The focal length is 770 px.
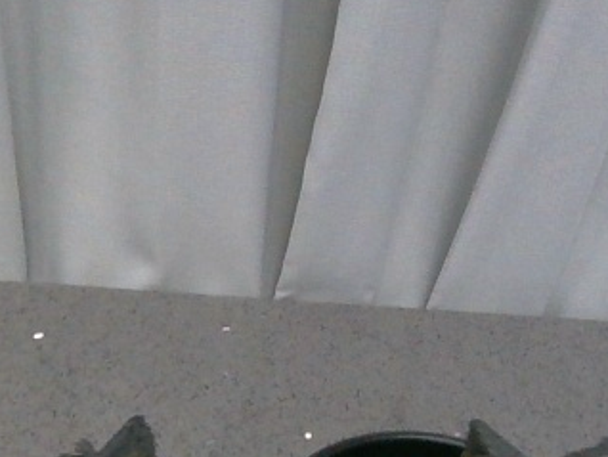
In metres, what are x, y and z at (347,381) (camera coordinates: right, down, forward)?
(0.030, 0.108, 0.537)

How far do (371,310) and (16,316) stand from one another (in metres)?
0.276

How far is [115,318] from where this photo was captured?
0.558m

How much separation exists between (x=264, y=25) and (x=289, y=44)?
0.032 metres

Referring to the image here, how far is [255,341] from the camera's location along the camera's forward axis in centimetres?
56.0

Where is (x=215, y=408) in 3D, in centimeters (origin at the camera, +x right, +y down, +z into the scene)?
(-5.8, 11.8, 49.2)

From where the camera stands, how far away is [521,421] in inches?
20.77

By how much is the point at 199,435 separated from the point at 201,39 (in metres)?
0.249

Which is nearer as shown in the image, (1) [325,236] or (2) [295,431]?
(2) [295,431]

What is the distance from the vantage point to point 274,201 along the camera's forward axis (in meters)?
0.569

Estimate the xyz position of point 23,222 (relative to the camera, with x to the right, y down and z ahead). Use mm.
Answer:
(-214, -5, 568)

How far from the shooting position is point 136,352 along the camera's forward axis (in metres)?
0.528

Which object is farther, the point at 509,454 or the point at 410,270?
the point at 410,270

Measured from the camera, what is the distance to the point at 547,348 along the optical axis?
60.7 centimetres

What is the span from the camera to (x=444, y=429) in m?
0.509

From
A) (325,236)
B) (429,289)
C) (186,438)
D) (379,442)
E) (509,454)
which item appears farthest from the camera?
(429,289)

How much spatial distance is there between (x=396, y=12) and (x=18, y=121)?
266mm

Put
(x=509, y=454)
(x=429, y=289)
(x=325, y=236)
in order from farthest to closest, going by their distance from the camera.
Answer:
(x=429, y=289) → (x=325, y=236) → (x=509, y=454)

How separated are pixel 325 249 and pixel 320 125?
0.109 meters

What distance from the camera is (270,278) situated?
0.605 metres

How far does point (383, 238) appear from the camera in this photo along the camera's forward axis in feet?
1.937

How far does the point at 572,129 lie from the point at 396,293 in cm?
17.9
